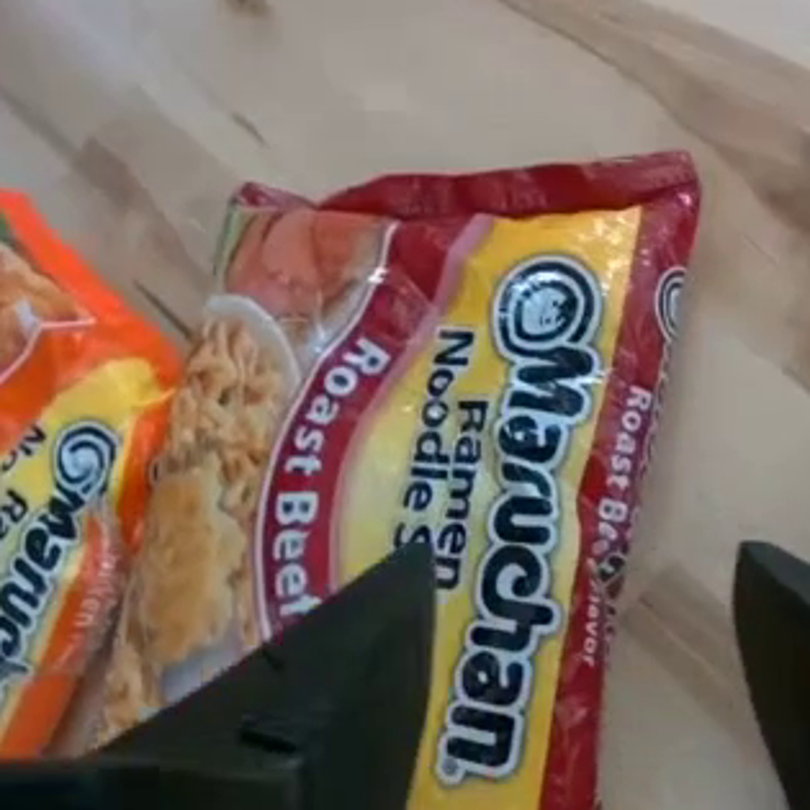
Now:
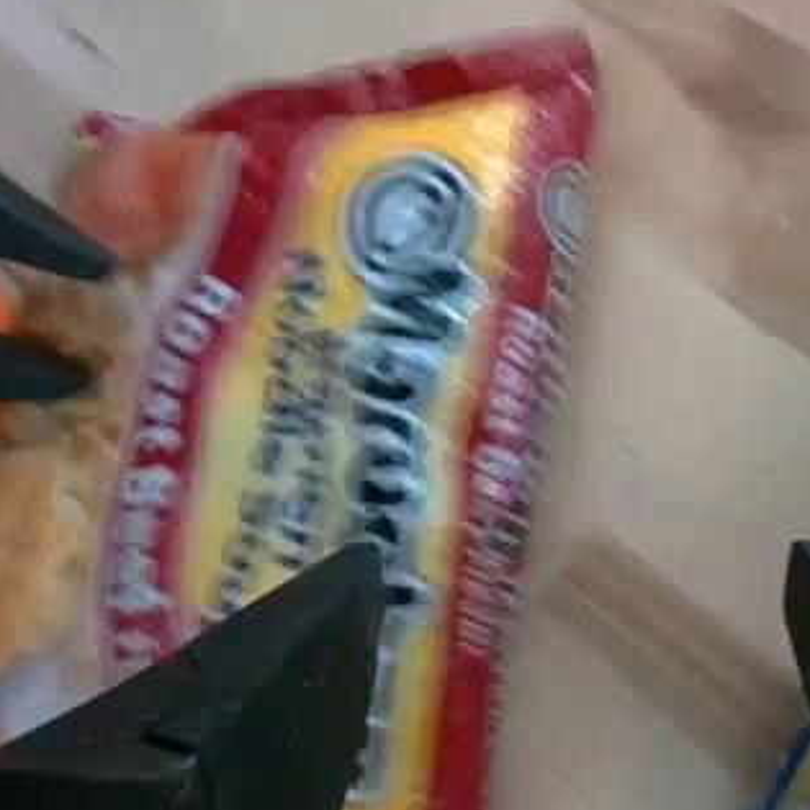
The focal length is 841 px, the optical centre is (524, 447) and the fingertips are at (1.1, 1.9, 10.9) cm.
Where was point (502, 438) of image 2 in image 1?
[618, 492]
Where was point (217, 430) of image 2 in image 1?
[364, 467]
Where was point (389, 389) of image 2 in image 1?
[533, 452]
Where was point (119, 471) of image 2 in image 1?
[270, 493]
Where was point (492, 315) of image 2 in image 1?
[615, 393]
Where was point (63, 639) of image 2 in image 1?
[234, 635]
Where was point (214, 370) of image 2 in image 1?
[363, 416]
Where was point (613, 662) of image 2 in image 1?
[680, 675]
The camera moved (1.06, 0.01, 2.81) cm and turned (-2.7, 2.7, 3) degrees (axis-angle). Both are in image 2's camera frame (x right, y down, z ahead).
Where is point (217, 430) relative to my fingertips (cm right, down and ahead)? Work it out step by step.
In image 1: (364, 467)
Lens distortion: small
With the camera's turn undone = (364, 467) rotated by (2.7, -2.7, -3) degrees = (323, 437)
Disparity in x = 323 - 217 = 106 px
Pixels from centre = 323 - 524 = -201 px
Depth = (focal length × move right - pixels from centre × move ahead) / disparity = (841 × 1.06 - (-201) × 2.81) / 106 = (891.46 - (-564.81)) / 106 = 1456.27 / 106 = 13.7 cm
Right of the camera = (x - centre x) × depth / focal length = (217 - 524) × 13.7 / 841 = -5.0 cm
Down from the camera = (y - centre y) × depth / focal length = (430 - 447) × 13.7 / 841 = -0.3 cm
From the fingertips = (right, down, depth) - fingertips = (-5.0, -0.3, 13.7) - (1.1, 1.9, 10.9) = (-6.1, -2.2, 2.8) cm
Is that point where the fingertips would close? no
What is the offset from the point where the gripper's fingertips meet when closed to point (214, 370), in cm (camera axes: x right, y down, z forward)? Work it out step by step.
In image 1: (363, 416)
Lens distortion: small
With the camera's turn undone = (363, 416) rotated by (2.7, -2.7, -3) degrees = (319, 385)
Disparity in x = 319 - 214 = 105 px
Pixels from centre = 319 - 524 = -205 px
Depth = (focal length × move right - pixels from centre × move ahead) / disparity = (841 × 1.06 - (-205) × 2.81) / 105 = (891.46 - (-576.05)) / 105 = 1467.51 / 105 = 14.0 cm
Right of the camera = (x - centre x) × depth / focal length = (214 - 524) × 14.0 / 841 = -5.2 cm
Down from the camera = (y - centre y) × depth / focal length = (370 - 447) × 14.0 / 841 = -1.3 cm
From the fingertips = (right, down, depth) - fingertips = (-5.2, -1.3, 14.0) - (1.1, 1.9, 10.9) = (-6.3, -3.2, 3.1) cm
Is that point where the fingertips would close? no
